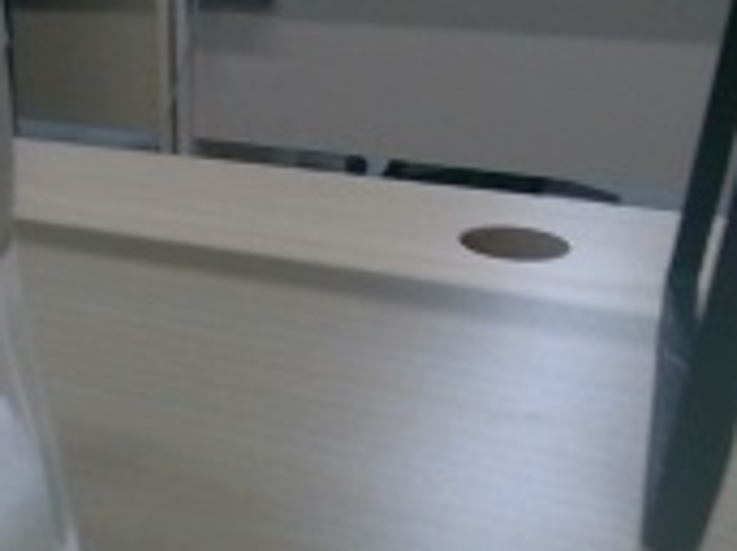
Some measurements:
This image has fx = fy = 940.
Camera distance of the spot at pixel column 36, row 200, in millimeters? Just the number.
508
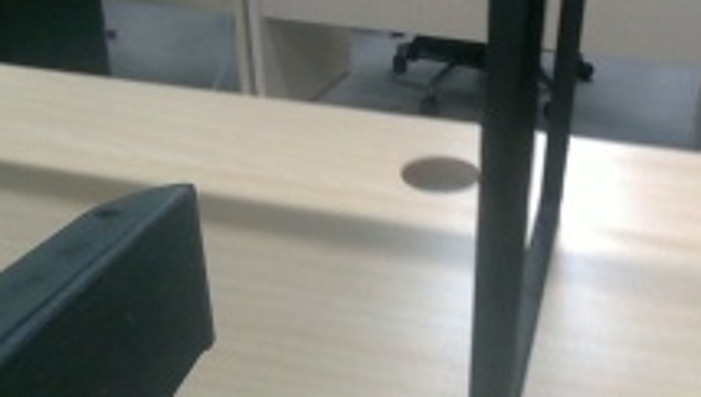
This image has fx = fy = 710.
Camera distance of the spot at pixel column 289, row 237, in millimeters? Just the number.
397
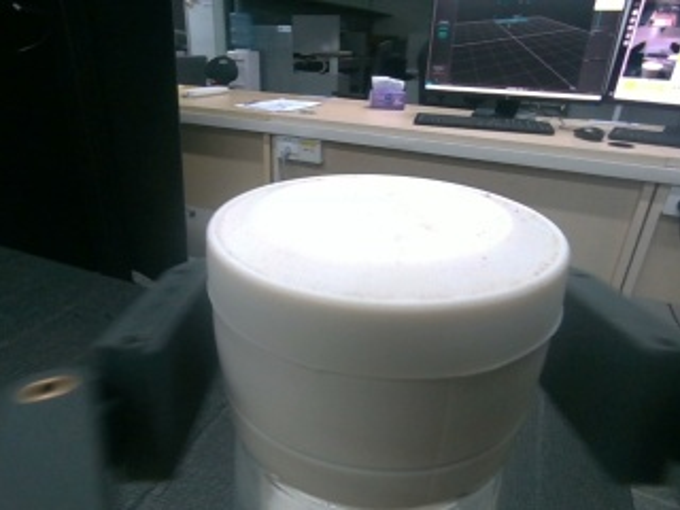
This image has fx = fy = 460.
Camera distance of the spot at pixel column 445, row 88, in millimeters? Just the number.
1722
